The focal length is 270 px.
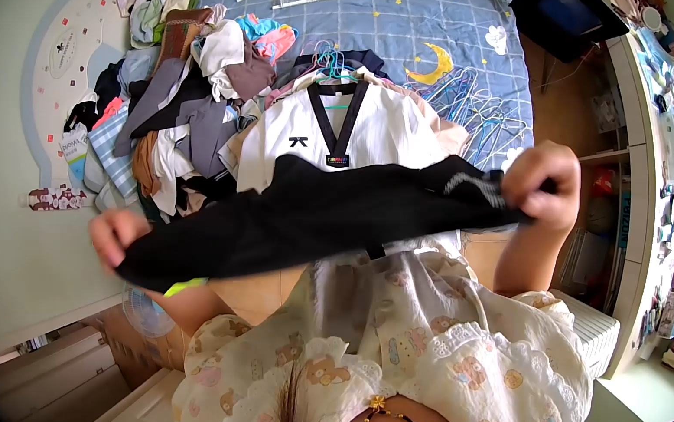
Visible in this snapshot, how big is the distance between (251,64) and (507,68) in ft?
3.361

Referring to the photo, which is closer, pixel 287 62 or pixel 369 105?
pixel 369 105

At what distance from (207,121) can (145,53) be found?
2.458 feet

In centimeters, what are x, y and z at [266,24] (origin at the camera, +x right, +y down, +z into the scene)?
(-30.1, -76.2, 87.8)

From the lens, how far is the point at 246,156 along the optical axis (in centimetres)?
81.3

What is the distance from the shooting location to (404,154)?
0.750 m

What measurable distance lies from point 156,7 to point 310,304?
1617mm

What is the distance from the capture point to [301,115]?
0.814m

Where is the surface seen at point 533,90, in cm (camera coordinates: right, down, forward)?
(129.0, -77.2, 126.3)

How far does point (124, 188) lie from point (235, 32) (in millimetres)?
822

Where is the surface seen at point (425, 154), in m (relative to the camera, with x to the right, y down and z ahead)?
(0.266, -0.169, 0.759)

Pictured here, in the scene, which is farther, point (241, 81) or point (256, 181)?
point (241, 81)

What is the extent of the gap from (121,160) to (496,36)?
1755 mm

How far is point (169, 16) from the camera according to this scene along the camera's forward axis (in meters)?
0.866

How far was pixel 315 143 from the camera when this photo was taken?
83.3 cm

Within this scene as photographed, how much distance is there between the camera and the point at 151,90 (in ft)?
2.858

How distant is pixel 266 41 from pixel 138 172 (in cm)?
72.5

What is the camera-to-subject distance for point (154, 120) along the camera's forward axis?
85.4cm

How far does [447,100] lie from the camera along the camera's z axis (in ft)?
2.752

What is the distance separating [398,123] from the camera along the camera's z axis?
0.754 metres
